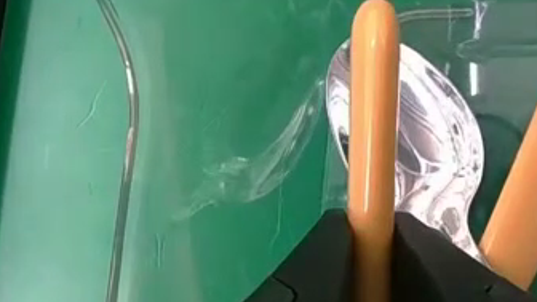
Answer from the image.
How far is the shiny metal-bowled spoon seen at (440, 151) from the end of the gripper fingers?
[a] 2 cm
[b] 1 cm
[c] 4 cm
[c]

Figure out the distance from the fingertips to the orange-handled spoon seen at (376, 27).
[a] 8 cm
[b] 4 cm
[b]

